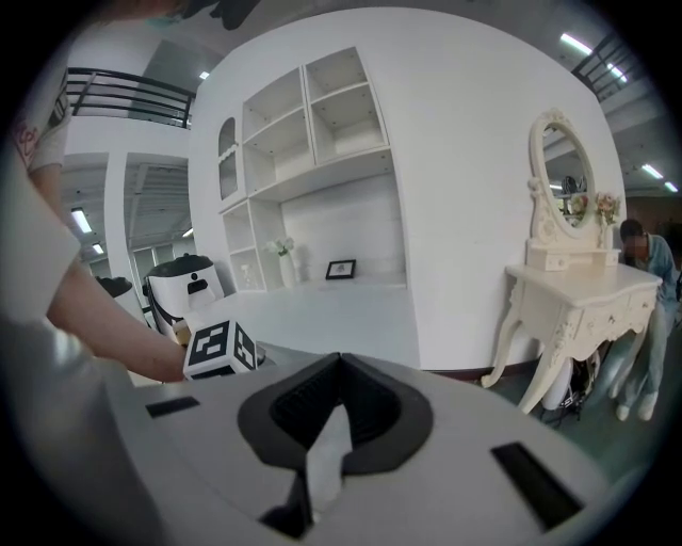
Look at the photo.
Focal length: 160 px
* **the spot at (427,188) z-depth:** 64.1 centimeters
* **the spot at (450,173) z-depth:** 58.6 centimeters
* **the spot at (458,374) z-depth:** 80.0 centimeters
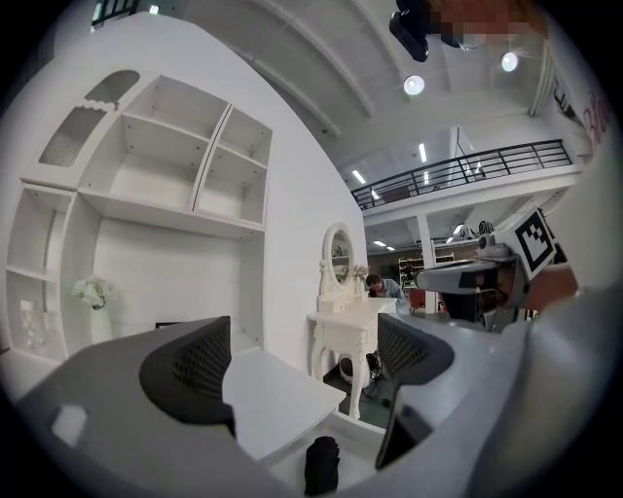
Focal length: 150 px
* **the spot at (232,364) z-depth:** 38.3 centimeters
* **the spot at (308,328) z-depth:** 104.6 centimeters
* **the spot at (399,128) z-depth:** 410.5 centimeters
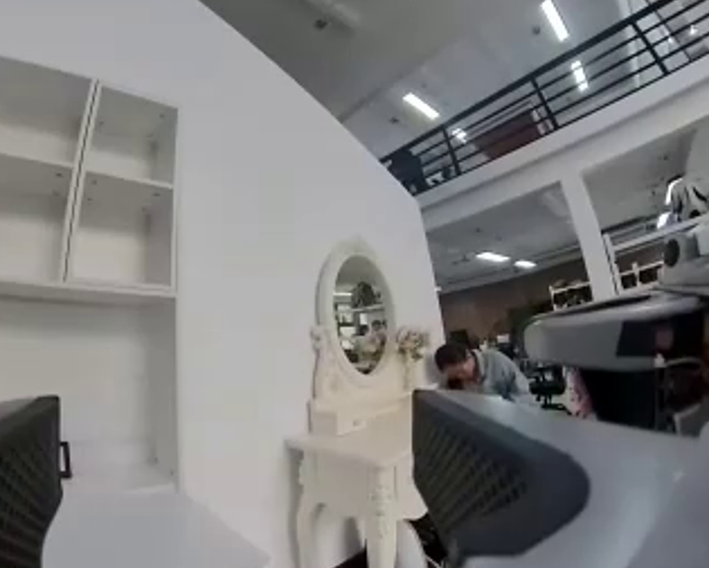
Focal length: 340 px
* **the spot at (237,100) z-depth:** 140.4 centimeters
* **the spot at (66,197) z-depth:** 73.9 centimeters
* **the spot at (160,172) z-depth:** 93.0 centimeters
